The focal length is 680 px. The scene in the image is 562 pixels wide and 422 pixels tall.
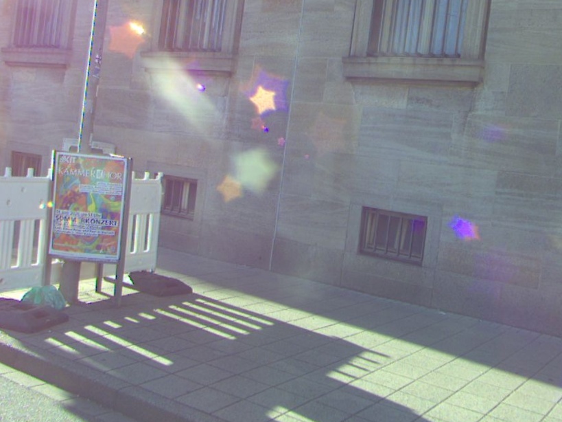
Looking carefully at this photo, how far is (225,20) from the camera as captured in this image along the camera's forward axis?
8.89 metres

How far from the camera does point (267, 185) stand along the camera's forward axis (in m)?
8.53

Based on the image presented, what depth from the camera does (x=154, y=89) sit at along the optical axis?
31.8 ft

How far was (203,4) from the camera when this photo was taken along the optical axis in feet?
31.4

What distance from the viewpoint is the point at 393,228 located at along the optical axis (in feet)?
25.5

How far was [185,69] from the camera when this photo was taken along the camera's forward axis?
9231 millimetres

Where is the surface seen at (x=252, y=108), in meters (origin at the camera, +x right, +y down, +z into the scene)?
(-0.36, -1.26, 8.68)

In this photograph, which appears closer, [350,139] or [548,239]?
[548,239]

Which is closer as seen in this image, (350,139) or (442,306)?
(442,306)

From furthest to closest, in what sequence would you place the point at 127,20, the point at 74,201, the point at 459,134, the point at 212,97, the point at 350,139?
the point at 127,20 > the point at 212,97 > the point at 350,139 > the point at 459,134 > the point at 74,201

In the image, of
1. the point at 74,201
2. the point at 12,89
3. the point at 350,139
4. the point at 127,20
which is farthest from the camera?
the point at 12,89

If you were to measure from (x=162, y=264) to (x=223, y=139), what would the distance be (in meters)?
1.76

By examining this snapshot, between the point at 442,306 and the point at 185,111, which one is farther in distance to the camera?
the point at 185,111

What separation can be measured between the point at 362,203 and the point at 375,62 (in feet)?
5.11

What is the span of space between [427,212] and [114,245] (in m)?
3.30

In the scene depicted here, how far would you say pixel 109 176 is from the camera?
591cm

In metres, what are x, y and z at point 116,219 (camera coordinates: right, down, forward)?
(-1.40, 0.06, 5.96)

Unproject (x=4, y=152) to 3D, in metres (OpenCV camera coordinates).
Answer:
(-4.62, -0.95, 11.73)

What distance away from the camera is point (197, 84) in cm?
924

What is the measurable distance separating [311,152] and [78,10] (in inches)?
194

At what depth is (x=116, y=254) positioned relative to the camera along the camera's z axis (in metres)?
5.97

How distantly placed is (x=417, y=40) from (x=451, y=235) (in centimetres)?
225

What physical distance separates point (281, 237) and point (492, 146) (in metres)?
2.84
